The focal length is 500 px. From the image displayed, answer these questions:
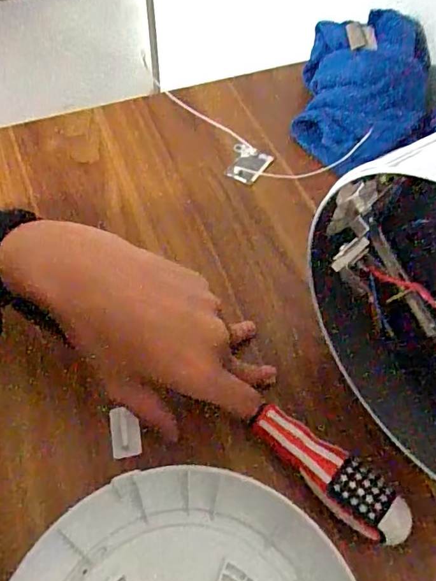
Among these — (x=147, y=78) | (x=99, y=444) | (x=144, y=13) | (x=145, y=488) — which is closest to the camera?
(x=145, y=488)

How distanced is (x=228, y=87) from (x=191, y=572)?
20.03 inches

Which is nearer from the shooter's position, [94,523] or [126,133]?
[94,523]

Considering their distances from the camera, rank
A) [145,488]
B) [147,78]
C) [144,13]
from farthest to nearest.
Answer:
[147,78] → [144,13] → [145,488]

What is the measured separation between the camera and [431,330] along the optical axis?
293mm

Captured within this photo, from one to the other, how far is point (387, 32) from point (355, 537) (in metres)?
0.447

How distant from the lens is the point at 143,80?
0.547m

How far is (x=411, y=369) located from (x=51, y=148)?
0.444m

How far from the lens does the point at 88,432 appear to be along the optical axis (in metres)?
0.361

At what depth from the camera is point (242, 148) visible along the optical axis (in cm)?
51.6

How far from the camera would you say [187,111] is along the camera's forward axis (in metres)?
0.532

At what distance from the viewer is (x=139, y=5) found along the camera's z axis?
1.311ft

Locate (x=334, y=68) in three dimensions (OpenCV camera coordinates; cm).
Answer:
(12.1, -23.2, 51.4)

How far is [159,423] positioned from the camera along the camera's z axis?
0.356 metres

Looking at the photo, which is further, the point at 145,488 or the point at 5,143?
the point at 5,143

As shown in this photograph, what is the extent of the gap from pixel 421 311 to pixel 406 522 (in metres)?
0.129

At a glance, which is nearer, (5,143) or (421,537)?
(421,537)

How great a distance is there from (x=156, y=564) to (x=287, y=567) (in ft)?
0.266

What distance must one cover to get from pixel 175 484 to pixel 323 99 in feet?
1.338

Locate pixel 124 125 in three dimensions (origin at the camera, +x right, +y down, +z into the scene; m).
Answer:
(-0.105, -0.186, 0.558)

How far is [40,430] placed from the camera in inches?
14.07

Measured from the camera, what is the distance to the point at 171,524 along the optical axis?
322mm

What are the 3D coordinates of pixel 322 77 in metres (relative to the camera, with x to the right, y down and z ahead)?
(0.110, -0.225, 0.521)
